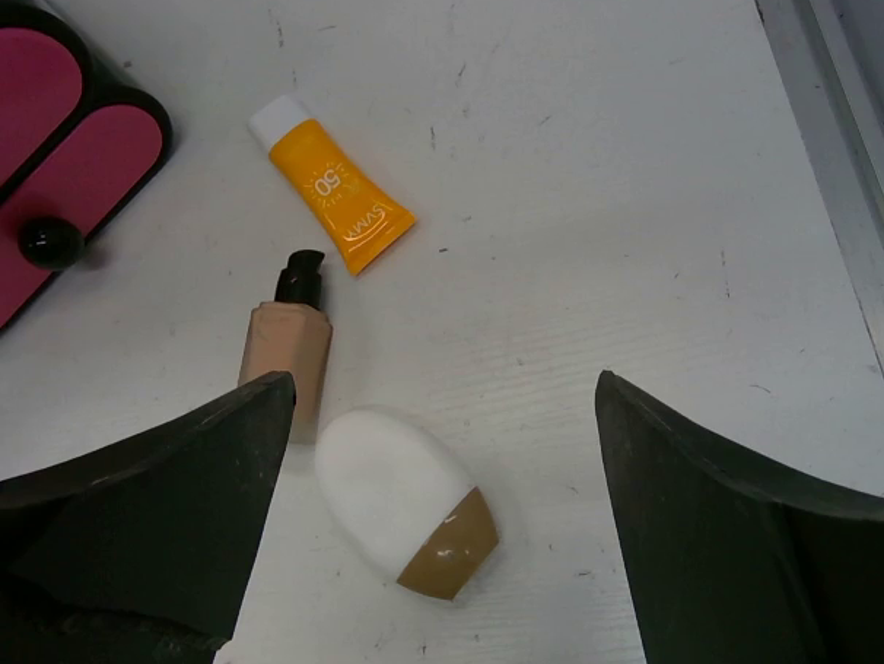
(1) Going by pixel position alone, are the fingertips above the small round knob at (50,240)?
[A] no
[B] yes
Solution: A
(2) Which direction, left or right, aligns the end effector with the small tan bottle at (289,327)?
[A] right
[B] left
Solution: B
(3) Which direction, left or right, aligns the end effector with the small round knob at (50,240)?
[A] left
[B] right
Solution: A
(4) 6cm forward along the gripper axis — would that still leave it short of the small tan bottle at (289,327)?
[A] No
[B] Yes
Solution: B
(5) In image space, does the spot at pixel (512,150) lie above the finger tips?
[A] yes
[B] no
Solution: A
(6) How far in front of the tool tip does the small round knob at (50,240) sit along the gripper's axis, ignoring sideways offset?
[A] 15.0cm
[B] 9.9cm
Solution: A
